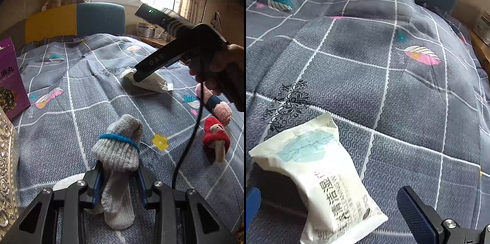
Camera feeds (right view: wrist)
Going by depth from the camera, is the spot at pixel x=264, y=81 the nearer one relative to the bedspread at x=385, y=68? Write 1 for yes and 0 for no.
1
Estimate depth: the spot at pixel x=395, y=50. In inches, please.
10.3 in
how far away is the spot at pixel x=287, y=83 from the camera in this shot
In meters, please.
0.185 m
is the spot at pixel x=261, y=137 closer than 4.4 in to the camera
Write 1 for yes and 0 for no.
0
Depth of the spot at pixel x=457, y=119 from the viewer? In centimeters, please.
24.8 cm
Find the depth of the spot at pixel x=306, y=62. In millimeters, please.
210 mm
